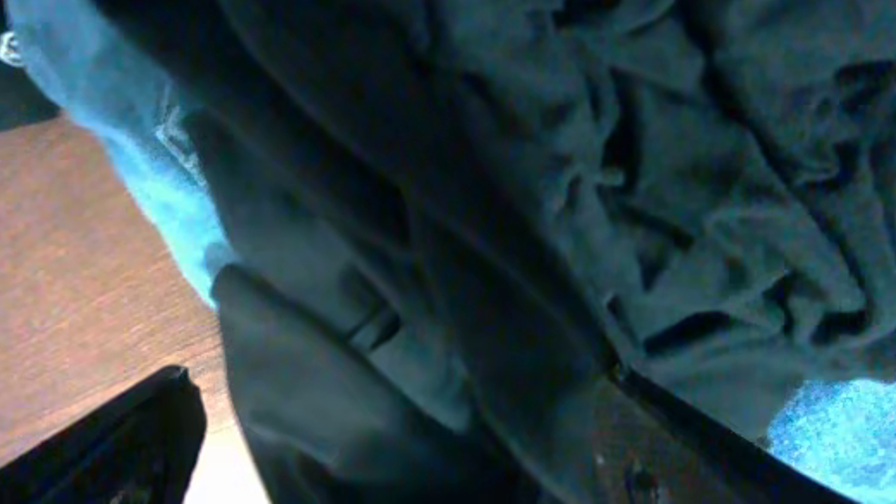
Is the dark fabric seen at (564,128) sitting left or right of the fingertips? Right.
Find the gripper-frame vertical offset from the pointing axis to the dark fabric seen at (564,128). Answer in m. Up 0.032 m.
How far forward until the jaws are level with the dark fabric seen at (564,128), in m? 0.049 m.
